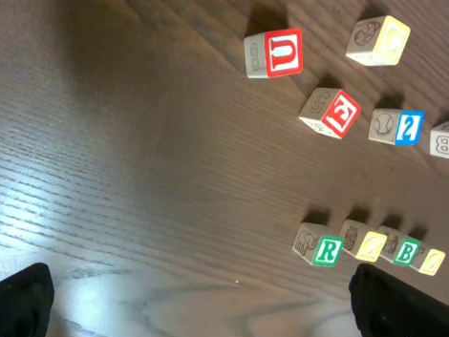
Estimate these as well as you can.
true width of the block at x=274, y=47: 40 millimetres
